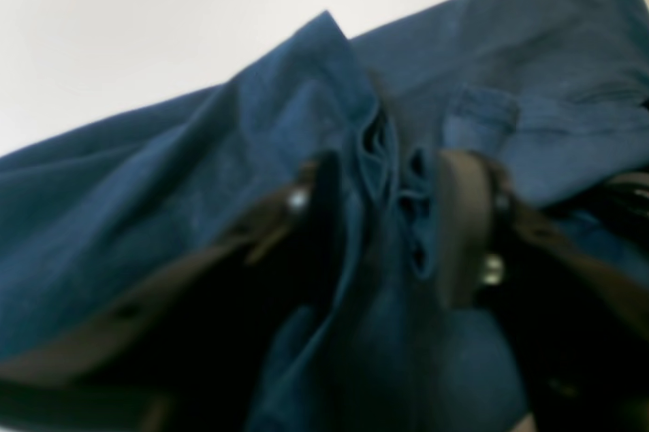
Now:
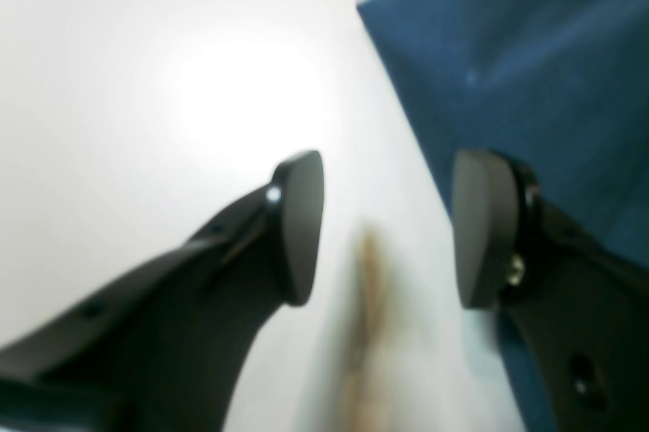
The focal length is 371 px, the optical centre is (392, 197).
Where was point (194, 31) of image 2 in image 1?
out of view
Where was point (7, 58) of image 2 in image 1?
out of view
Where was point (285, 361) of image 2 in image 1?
out of view
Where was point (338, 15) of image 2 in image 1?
out of view
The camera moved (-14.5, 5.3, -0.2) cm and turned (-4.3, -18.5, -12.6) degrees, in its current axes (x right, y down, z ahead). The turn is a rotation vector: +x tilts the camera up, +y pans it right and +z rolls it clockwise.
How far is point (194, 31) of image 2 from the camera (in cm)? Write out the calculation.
In image 1: out of view, so can't triangulate
Depth by eye ≈ 14.9 cm
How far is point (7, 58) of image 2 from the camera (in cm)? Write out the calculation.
In image 1: out of view, so can't triangulate
Depth by eye ≈ 14.5 cm
